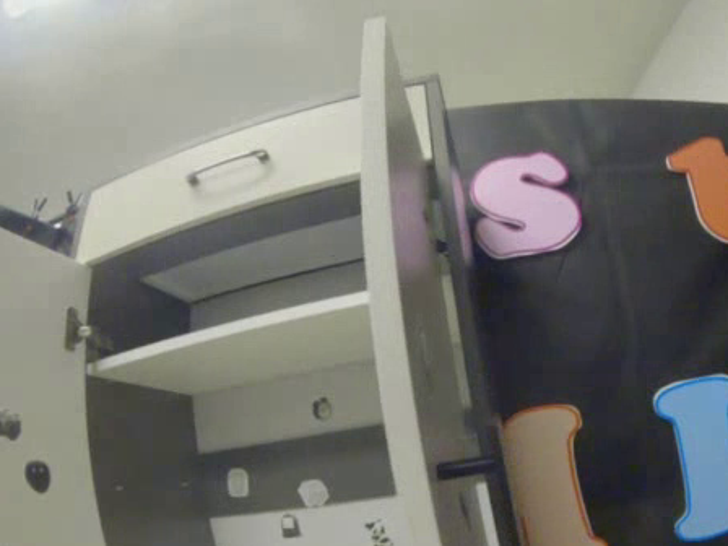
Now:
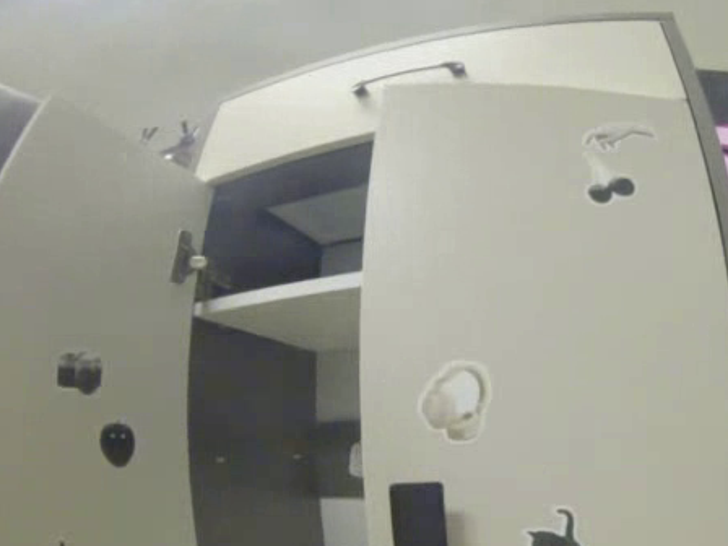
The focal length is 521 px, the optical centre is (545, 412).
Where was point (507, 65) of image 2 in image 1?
[303, 147]
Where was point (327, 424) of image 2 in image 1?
[208, 455]
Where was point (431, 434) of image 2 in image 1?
moved
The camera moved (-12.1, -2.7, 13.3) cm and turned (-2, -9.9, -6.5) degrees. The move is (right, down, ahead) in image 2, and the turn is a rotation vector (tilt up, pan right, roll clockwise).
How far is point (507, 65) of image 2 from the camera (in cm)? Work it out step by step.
In image 1: (303, 147)
Lens distortion: too large to triangulate
Depth by eye: about 38.9 cm
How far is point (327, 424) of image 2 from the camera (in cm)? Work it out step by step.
In image 1: (208, 455)
Lens distortion: too large to triangulate
Depth by eye: about 67.4 cm
